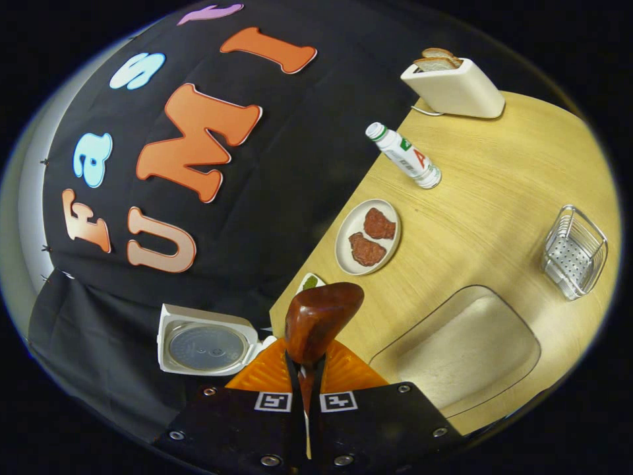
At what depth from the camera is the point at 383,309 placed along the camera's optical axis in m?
0.420

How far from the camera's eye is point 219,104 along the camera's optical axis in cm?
45.1

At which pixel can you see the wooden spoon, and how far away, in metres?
(318,316), 0.080 metres

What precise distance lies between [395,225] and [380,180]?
0.757 feet

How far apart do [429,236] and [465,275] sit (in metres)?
0.129

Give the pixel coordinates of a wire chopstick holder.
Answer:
(573, 251)

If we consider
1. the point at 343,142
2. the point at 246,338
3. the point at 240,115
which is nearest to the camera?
the point at 246,338

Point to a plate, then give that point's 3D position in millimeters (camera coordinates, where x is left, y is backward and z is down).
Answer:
(369, 237), at (-140, -541, 1)

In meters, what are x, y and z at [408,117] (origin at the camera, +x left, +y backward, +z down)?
(-0.331, -0.574, -0.476)

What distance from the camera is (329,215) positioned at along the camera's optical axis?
0.787m

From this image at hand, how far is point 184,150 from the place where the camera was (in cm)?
49.6

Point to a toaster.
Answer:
(452, 86)

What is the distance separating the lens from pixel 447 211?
0.372 metres

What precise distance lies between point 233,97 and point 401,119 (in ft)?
1.911

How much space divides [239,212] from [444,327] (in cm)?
68.7

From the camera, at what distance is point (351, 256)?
56.5cm

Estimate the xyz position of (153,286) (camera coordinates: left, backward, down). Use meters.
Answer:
(0.770, -0.753, 0.263)

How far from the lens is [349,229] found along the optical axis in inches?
24.20

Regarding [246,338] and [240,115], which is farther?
[240,115]

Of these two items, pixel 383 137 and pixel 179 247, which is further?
pixel 179 247

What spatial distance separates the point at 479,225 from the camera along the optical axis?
0.974 feet

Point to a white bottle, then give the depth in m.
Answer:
(404, 155), 0.351 m

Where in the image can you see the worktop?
[493,191]
